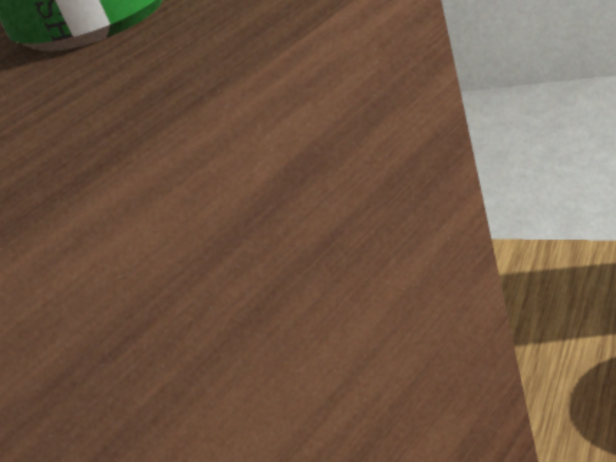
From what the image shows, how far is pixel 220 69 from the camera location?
0.291 metres

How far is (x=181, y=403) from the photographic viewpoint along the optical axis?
0.925 ft

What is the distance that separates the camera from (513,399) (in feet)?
1.509

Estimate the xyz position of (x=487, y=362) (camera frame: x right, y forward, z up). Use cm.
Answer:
(9.0, 43.0, -6.6)

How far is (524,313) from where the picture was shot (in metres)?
0.612

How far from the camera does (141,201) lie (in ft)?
0.843

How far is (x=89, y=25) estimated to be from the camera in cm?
33.8

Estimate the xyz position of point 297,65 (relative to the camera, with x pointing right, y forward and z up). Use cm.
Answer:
(-0.3, 29.4, 5.5)

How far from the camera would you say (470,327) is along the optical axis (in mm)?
411

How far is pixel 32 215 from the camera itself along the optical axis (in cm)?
24.3

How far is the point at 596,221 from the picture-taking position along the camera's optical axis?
2.186 meters

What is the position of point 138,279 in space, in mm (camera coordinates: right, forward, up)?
(-49, 261, -14)
